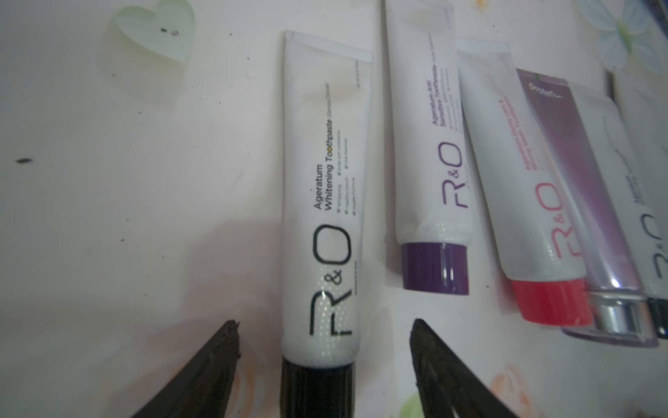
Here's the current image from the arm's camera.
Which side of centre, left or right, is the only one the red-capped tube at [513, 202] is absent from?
left
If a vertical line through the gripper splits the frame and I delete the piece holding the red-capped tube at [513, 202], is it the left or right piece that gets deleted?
right
